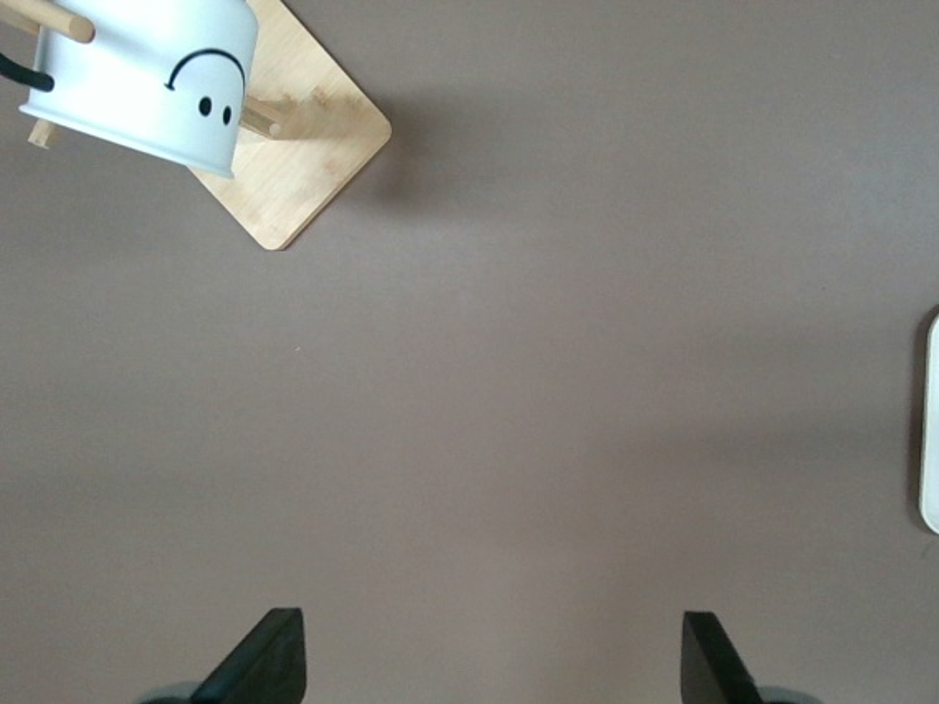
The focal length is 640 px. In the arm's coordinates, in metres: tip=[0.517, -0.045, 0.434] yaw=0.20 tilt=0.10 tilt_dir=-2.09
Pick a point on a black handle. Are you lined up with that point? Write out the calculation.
Black handle: at (38, 83)
Spot straight below the gripper: (555, 391)
Offset right in the image ≈ -0.213 m
Offset up in the image ≈ 0.185 m
Image right, in the arm's axes = (cos(yaw), sin(yaw)) = (cos(0.20), sin(0.20)) = (0.980, 0.199)
Image up, in the arm's axes = (-sin(yaw), cos(yaw)) = (-0.199, 0.980)
Move = offset right × image right + offset up × image up = -0.213 × (0.980, 0.199) + 0.185 × (-0.199, 0.980) = (-0.246, 0.139) m
New position = tip + move = (0.517, -0.045) + (-0.246, 0.139) = (0.271, 0.094) m
Length of the move = √((-0.246)² + 0.139²) = 0.283 m
Lined up (within 0.02 m)? 0.283 ≥ 0.02, so no
